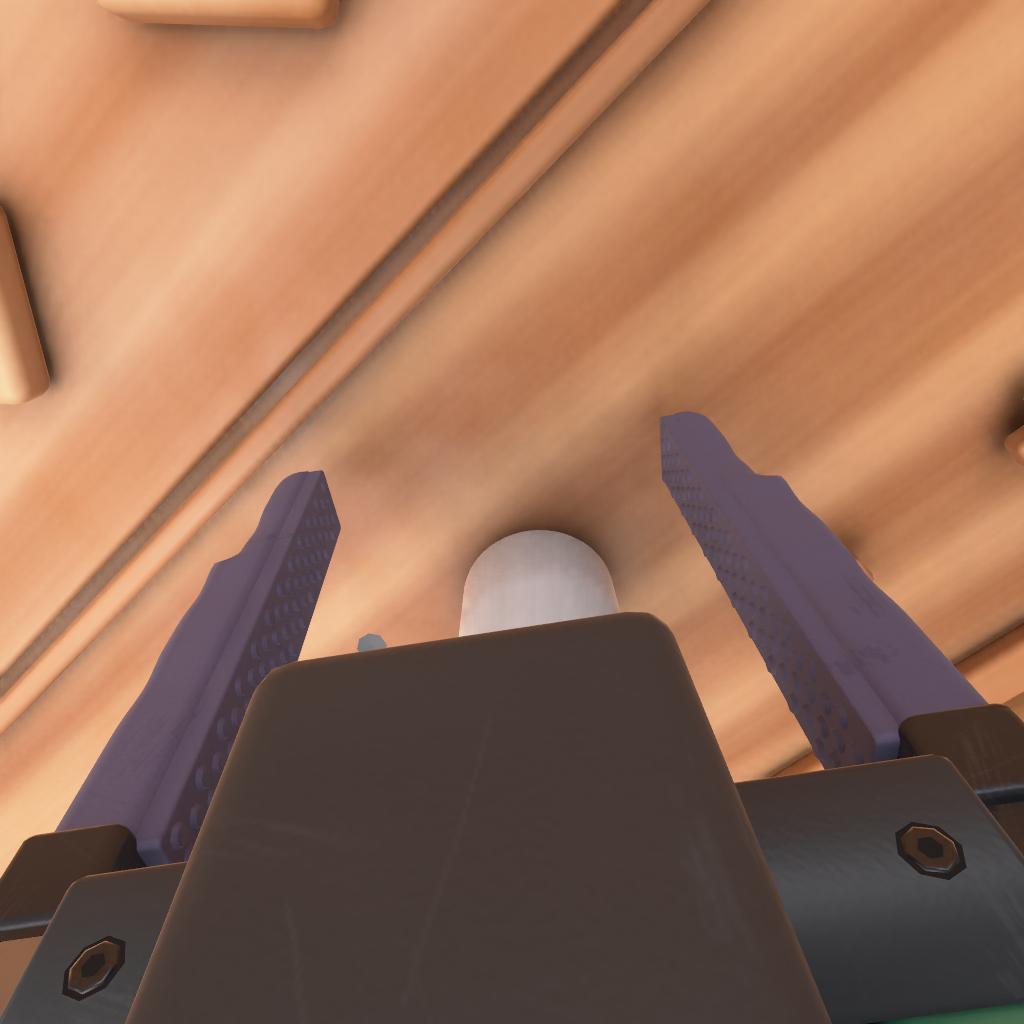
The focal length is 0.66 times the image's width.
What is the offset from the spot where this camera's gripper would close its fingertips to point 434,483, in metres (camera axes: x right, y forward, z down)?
(-0.017, 0.021, 0.002)

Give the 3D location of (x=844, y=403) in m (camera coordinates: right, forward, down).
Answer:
(0.087, 0.180, -0.029)

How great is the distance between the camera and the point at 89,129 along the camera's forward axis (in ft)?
0.486

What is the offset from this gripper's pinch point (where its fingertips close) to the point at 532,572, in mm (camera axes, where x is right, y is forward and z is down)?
(9, 3, 25)

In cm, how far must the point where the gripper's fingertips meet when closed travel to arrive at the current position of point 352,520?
5.0

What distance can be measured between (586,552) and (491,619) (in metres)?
0.039

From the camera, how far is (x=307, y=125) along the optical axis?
0.148 metres

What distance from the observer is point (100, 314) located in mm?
165

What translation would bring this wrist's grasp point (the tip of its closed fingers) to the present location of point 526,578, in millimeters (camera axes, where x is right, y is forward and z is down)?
(8, 2, 26)

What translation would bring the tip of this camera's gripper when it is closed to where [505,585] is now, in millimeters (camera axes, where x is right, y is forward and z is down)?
(2, 2, 28)

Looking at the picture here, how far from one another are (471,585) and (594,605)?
0.120 feet

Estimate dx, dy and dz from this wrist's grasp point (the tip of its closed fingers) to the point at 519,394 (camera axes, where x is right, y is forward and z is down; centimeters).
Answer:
(0.6, 1.1, -2.1)

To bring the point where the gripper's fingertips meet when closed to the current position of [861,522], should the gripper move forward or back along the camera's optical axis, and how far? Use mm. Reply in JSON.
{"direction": "forward", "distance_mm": 27}

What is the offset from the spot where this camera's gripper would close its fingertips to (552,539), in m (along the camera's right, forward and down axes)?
(0.015, 0.020, 0.017)

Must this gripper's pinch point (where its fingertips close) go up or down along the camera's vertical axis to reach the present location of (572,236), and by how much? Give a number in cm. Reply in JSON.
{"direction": "up", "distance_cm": 5.6}

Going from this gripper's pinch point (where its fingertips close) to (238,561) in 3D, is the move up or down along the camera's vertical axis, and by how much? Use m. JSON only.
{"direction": "down", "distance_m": 0.019}

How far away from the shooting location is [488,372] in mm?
176

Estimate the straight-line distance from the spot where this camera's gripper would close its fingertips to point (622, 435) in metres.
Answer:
0.039

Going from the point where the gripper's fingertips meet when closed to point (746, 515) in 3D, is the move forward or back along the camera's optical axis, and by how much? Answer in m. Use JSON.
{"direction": "back", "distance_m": 0.049}

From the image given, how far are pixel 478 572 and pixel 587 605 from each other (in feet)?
0.117
